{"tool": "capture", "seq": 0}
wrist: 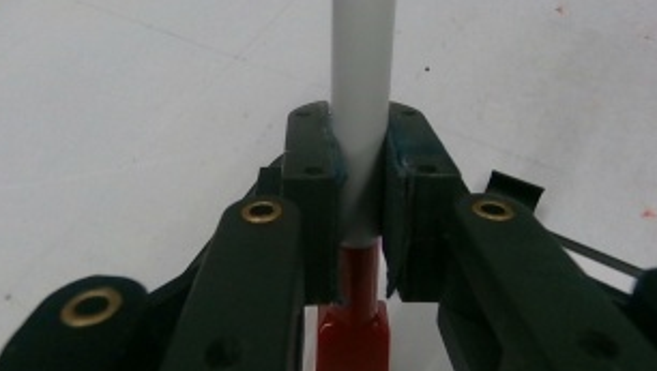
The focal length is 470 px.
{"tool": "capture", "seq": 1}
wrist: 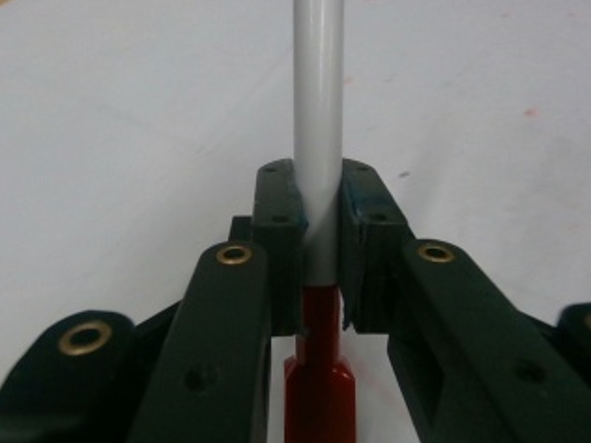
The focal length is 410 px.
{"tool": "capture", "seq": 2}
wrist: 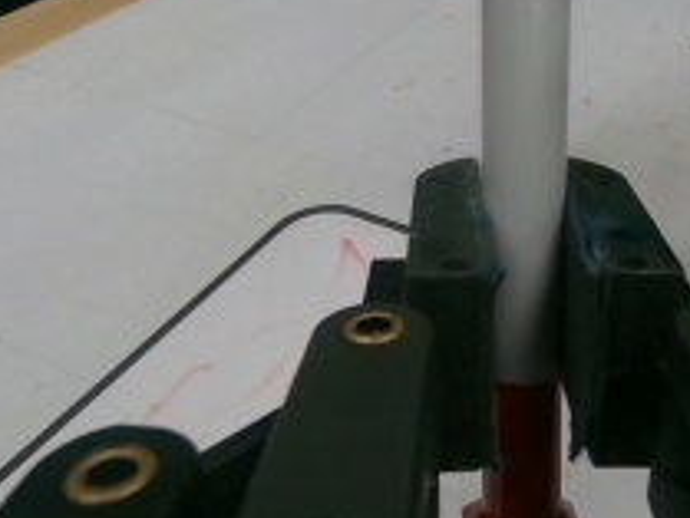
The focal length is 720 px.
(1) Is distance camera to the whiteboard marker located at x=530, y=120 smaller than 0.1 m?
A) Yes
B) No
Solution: A
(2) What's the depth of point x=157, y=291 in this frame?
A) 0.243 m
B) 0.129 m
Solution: A
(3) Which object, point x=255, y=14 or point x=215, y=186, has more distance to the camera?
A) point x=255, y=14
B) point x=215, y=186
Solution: A
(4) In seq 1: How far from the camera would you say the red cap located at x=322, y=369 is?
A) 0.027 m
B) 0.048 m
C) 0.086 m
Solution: C
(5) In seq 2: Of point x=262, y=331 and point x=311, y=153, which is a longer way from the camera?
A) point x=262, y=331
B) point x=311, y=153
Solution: B
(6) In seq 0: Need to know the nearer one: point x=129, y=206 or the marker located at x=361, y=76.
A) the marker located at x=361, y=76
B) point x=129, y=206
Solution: A
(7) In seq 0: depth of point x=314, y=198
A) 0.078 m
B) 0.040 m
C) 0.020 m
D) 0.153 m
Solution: A
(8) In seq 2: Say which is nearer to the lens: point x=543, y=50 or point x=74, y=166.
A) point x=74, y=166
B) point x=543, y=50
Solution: B
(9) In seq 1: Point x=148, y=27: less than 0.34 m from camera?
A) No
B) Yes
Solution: B
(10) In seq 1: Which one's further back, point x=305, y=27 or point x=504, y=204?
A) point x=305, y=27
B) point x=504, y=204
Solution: B
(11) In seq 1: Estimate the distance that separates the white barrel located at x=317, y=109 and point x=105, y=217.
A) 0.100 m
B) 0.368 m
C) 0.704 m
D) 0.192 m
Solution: A
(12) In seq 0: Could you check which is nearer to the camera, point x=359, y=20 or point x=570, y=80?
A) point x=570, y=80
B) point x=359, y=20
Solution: B
